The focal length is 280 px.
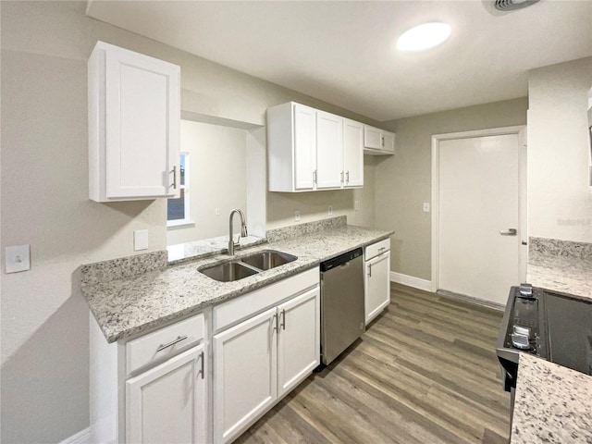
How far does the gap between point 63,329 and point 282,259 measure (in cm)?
142

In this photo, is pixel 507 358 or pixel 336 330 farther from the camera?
pixel 336 330

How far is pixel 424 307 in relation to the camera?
3.34 m

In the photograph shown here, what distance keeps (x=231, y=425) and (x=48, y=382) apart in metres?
0.99

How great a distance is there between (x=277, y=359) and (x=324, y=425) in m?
0.48

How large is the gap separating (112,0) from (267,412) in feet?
8.35

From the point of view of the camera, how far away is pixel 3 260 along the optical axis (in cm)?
134

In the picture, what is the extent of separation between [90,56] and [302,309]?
1982 mm

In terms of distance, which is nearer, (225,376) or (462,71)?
(225,376)

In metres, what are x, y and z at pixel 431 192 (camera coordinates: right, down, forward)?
(1.80, -0.39, 3.67)

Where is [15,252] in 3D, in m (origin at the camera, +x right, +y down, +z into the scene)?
(-1.38, 0.15, 1.36)

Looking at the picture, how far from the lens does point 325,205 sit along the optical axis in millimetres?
3371

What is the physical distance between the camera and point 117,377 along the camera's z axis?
3.66 ft

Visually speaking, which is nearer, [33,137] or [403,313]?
[33,137]

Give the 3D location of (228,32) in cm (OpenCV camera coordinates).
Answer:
(-42, -118, 172)

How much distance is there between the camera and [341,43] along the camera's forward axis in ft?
6.10

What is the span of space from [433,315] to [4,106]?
3.81 meters

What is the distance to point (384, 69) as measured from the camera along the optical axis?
227 centimetres

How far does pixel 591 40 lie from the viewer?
5.83 feet

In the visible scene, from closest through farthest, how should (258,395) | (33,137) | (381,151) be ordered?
(33,137) < (258,395) < (381,151)

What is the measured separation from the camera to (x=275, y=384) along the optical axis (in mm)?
1782

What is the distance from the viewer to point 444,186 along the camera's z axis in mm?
3648

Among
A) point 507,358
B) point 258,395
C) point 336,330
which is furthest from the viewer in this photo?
point 336,330
